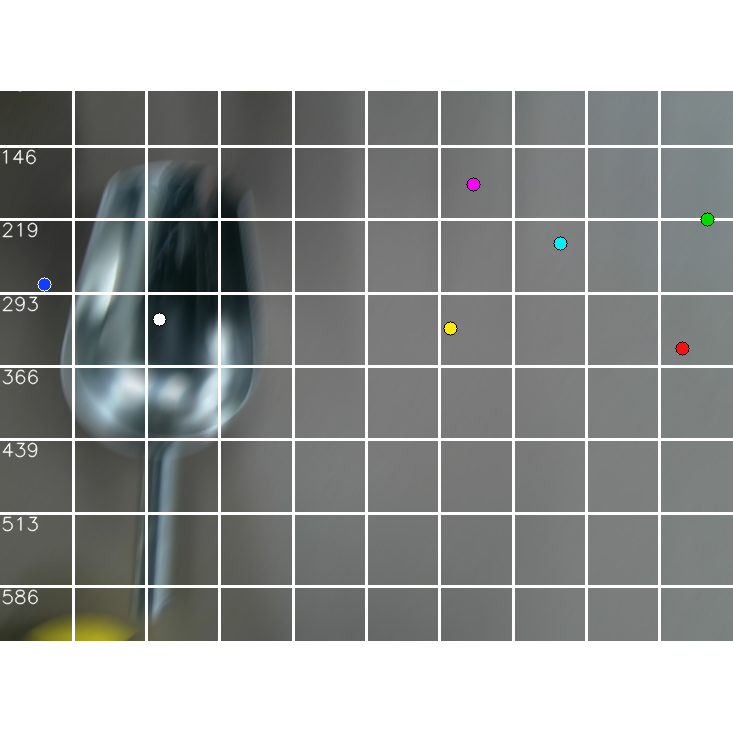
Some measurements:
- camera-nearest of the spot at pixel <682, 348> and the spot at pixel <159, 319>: The spot at pixel <159, 319>.
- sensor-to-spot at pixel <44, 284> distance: 30.0 centimeters.
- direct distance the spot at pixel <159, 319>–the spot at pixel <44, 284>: 7.9 centimeters.
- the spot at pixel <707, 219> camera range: 32.7 centimeters.
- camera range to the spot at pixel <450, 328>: 32.8 centimeters.
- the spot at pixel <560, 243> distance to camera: 32.2 centimeters.
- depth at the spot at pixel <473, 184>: 30.9 centimeters.
